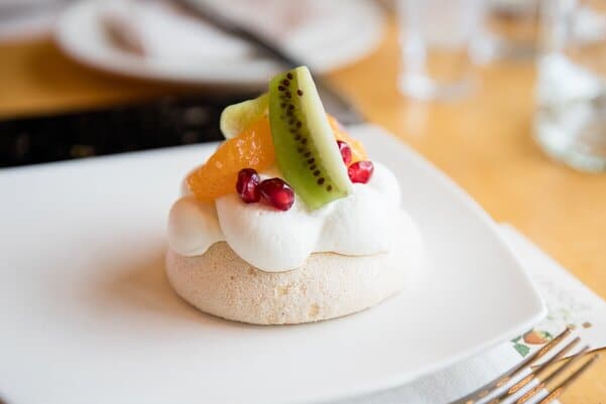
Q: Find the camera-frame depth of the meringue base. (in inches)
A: 16.0 inches.
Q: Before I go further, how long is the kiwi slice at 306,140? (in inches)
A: 1.7 inches.
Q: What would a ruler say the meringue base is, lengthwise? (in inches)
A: 3.0 inches.
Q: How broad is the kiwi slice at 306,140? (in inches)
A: 0.7 inches.
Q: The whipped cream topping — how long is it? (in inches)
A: 2.9 inches.
